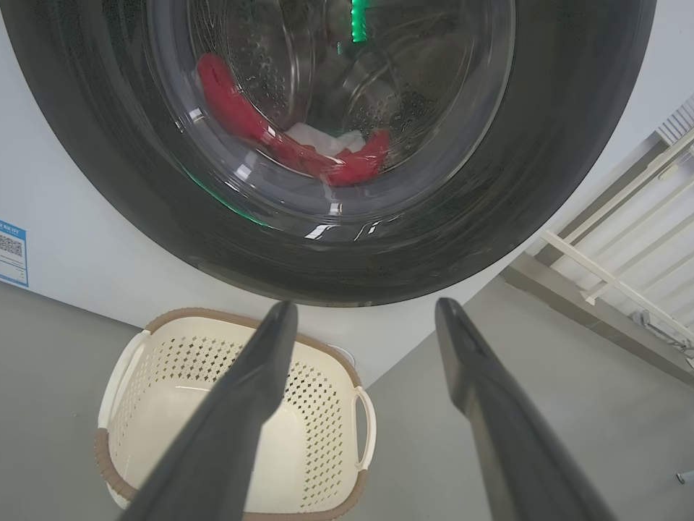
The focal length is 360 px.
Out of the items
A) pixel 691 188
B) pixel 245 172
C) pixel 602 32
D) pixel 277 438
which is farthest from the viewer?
pixel 691 188

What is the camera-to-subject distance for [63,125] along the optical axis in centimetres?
30.1

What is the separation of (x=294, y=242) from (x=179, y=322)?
0.626 ft

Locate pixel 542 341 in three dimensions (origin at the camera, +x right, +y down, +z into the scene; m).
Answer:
(0.702, 0.293, 1.217)

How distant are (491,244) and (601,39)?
19.5cm

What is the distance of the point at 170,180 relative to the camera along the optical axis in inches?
13.37

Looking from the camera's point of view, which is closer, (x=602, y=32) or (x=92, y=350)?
(x=602, y=32)

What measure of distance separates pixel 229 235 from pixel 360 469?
312 mm

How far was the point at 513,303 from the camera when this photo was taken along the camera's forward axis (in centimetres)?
131.1

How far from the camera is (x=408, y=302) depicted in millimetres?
476

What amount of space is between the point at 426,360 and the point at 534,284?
2.794 feet

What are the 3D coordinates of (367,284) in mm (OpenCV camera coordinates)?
(25, 28, 397)

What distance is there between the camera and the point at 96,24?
0.867 feet

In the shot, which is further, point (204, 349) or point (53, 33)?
point (204, 349)

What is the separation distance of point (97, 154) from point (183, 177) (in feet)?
0.238

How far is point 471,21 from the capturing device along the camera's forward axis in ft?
1.010

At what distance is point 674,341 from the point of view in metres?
1.735

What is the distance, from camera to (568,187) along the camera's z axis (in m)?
0.309

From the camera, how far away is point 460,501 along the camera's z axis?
0.610 meters

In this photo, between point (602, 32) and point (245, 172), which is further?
point (245, 172)

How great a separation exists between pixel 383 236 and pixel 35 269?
44.0cm

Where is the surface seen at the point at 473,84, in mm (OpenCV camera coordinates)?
(123, -170, 326)

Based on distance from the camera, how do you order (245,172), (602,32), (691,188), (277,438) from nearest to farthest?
1. (602,32)
2. (245,172)
3. (277,438)
4. (691,188)
